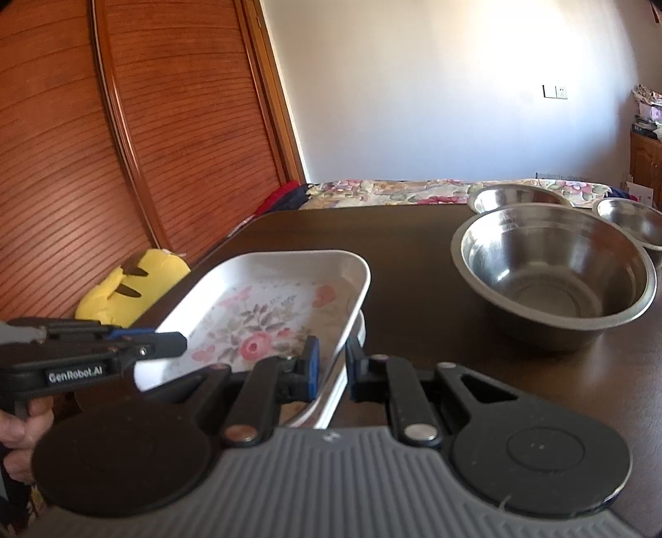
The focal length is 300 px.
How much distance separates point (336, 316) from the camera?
0.581 feet

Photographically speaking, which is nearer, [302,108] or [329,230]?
[329,230]

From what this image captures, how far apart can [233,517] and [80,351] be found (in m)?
0.147

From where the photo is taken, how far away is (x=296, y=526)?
1.35 inches

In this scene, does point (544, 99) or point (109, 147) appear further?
point (544, 99)

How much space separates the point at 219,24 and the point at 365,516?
144.2 cm

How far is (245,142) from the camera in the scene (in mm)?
1155

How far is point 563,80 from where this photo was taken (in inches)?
47.58

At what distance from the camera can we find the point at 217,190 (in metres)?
1.055

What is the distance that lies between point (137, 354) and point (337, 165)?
232.2 centimetres

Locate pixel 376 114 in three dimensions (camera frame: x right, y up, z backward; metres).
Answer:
(0.310, 1.101, -1.944)

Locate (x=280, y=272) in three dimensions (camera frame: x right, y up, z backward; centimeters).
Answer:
(-3.7, 0.0, -21.9)

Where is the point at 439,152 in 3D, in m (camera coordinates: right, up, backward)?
(0.728, 0.817, -1.899)

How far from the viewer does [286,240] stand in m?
0.454

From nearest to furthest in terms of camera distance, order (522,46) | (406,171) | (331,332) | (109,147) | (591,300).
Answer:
(331,332)
(591,300)
(109,147)
(522,46)
(406,171)

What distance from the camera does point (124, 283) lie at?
67.2cm

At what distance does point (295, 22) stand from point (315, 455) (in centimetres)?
255.1

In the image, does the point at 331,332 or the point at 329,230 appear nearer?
the point at 331,332

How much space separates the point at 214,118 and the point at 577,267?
1.170m

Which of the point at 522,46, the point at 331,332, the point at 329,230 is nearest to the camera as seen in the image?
the point at 331,332

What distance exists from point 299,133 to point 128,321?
2.083 metres

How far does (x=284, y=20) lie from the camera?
174.2 cm

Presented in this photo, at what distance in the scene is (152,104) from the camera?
0.749 meters
